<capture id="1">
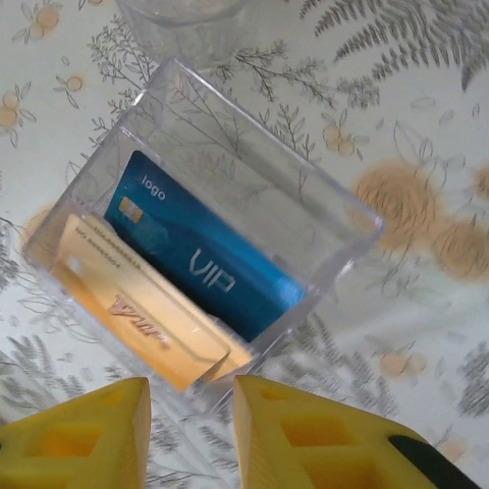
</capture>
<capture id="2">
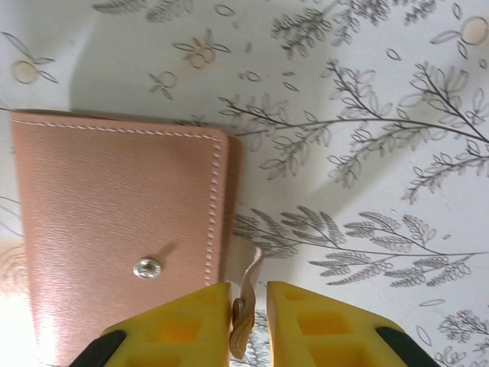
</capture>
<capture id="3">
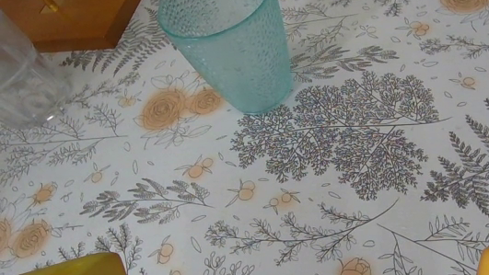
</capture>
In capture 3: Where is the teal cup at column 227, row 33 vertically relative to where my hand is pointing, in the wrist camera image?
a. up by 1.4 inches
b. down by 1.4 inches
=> a.
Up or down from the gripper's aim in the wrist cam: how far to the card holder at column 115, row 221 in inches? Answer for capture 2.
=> up by 0.7 inches
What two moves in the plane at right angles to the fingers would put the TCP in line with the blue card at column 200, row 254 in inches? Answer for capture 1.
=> right by 0.2 inches, up by 0.0 inches
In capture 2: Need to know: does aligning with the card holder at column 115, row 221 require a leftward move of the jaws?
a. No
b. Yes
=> b.
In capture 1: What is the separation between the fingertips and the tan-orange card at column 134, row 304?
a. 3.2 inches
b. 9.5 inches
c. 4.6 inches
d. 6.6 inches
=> a.
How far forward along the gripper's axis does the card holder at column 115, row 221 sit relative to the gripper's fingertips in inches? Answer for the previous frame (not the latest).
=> 0.7 inches
